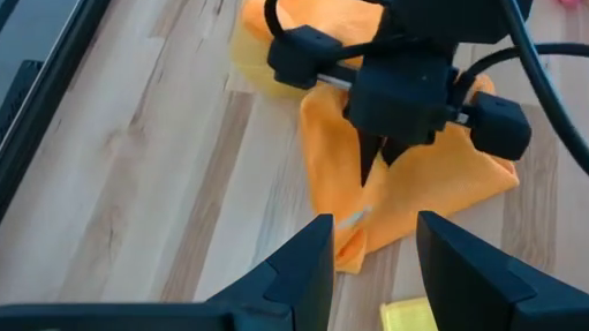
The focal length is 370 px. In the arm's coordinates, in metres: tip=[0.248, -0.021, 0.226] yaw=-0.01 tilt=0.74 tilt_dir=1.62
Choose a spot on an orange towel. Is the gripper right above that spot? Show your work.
Orange towel: pixel (444, 177)
Going straight down, the gripper lands at: (367, 288)
Offset right in the image ≈ 0.070 m
Offset up in the image ≈ 0.092 m
Image right, in the arm's axes = (cos(yaw), sin(yaw)) = (cos(-0.01), sin(-0.01)) = (1.000, -0.010)
Image up, in the arm's axes = (-sin(yaw), cos(yaw)) = (0.010, 1.000)
Move = offset right * image right + offset up * image up = 0.070 * (1.000, -0.010) + 0.092 * (0.010, 1.000) = (0.071, 0.091) m
Goal = tip + move = (0.248, -0.021) + (0.071, 0.091) = (0.319, 0.070) m
Distance to move = sqrt(0.071^2 + 0.091^2) = 0.115 m
Lined up (within 0.02 m)? 0.115 >= 0.02, so no
